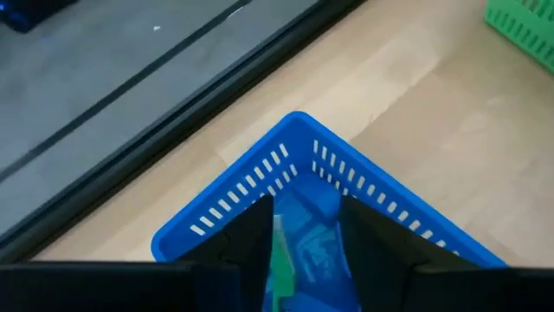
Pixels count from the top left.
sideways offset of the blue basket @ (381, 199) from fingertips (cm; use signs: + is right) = 4.7
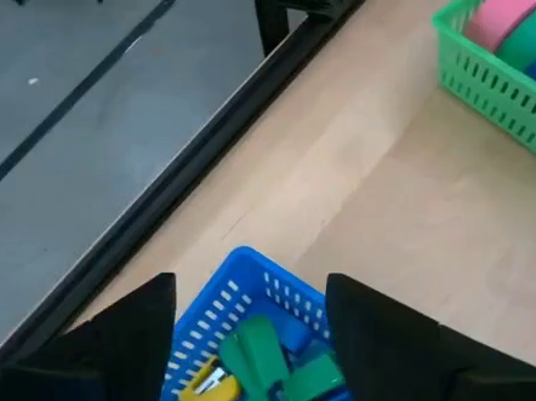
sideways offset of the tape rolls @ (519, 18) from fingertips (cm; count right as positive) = 17.0
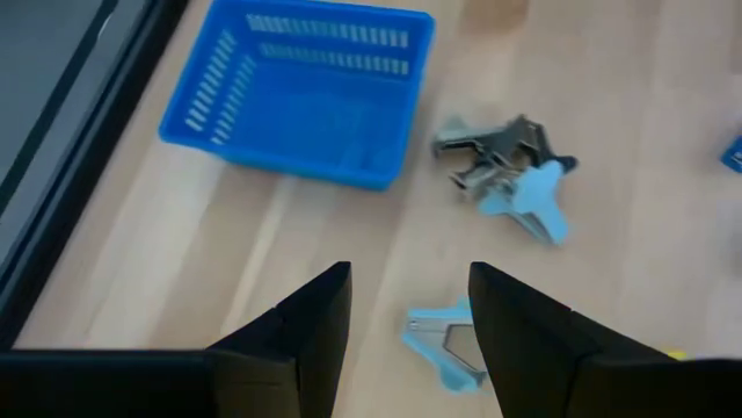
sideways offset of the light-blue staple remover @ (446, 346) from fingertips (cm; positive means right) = 3.4
